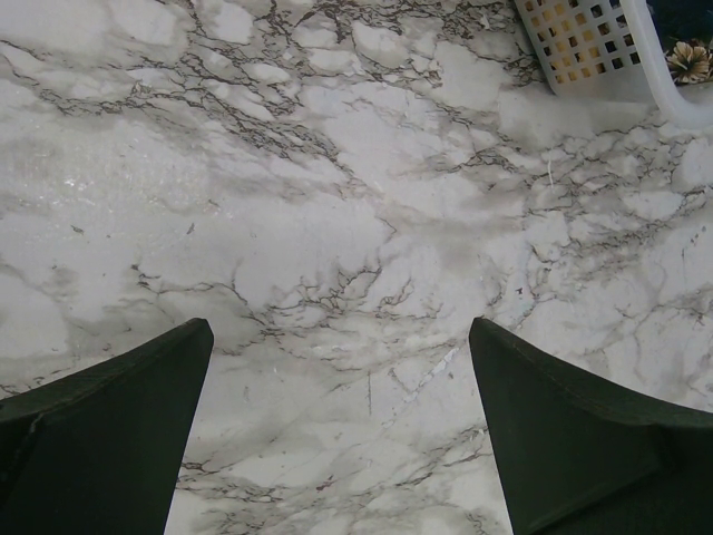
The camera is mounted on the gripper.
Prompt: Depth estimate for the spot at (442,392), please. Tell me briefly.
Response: Roughly 12.7 inches.

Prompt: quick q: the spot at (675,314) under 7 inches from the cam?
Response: No.

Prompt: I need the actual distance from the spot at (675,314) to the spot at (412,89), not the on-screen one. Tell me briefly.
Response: approx 13.2 inches

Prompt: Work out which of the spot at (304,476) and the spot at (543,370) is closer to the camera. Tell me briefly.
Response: The spot at (543,370), it seems.

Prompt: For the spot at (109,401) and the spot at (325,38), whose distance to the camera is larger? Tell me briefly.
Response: The spot at (325,38), I'd say.

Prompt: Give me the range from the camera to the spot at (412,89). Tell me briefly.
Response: 11.3 inches.

